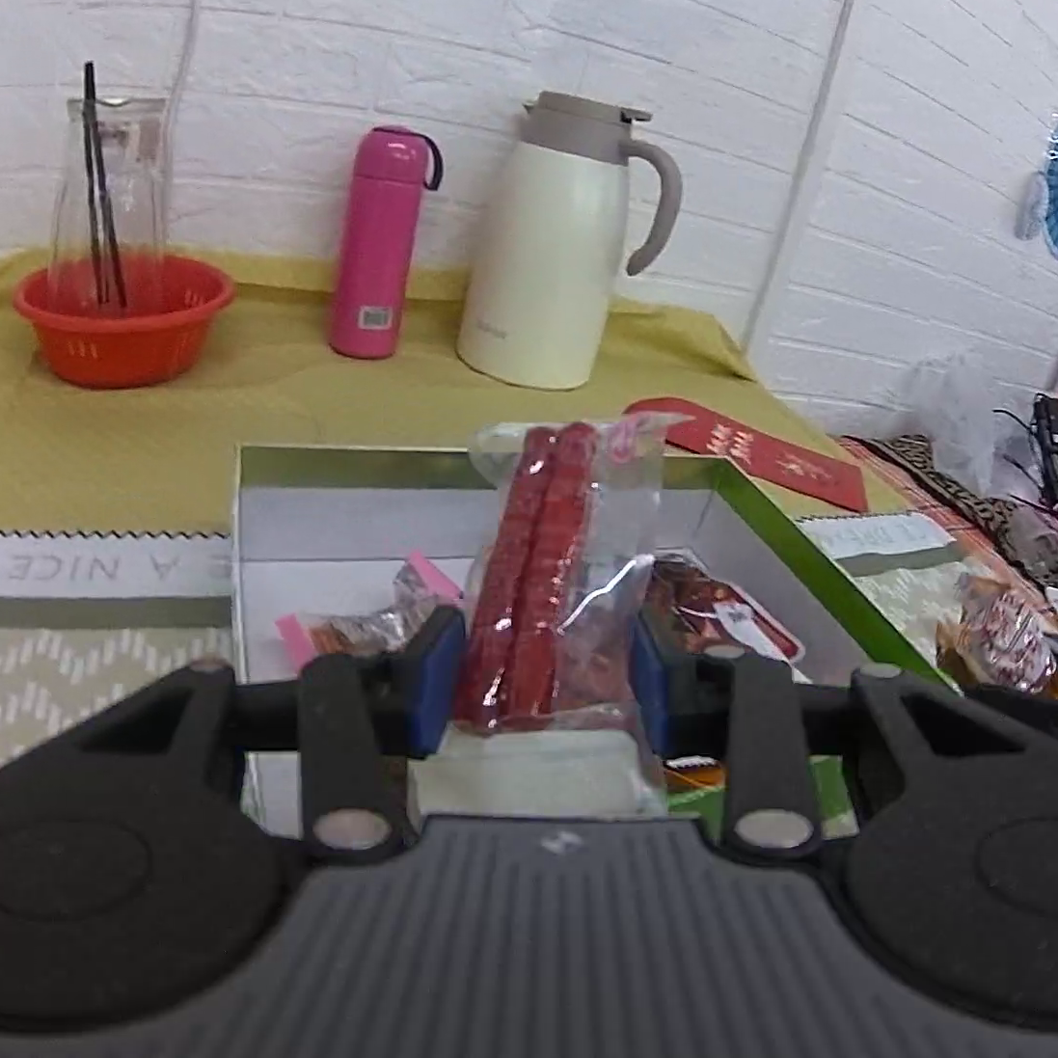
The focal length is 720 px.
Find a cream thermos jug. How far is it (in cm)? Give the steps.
Position in the image: (554, 249)
Endpoints: (520, 385), (619, 106)
Span in pixels = sqrt((619 - 520)**2 + (385 - 106)**2) = 296 px
True span ~ 26.4 cm
Distance from the camera = focal length * true span / span in pixels = 720 * 26.4 / 296 = 64.2 cm
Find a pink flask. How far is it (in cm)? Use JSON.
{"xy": [379, 244], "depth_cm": 57.8}
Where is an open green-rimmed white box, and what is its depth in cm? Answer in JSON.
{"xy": [723, 469], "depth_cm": 43.0}
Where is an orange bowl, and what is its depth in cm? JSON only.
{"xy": [125, 325], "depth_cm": 41.5}
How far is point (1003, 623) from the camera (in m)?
0.190
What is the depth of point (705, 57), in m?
0.674
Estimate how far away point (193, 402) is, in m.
0.467
